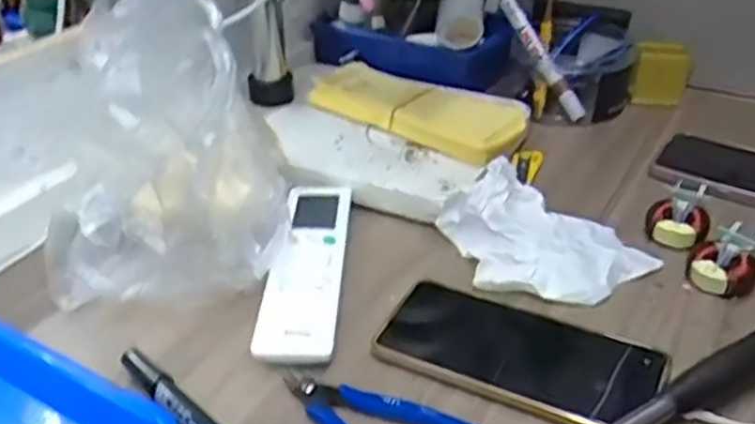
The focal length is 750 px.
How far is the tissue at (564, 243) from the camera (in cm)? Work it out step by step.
Edges: (449, 195), (606, 299)
Real size ≈ 13.4 cm
Size in pixels = √((606 − 449)² + (299 − 195)²) = 188 px
Depth = focal length × real size / size in pixels = 750 × 13.4 / 188 = 53.5 cm
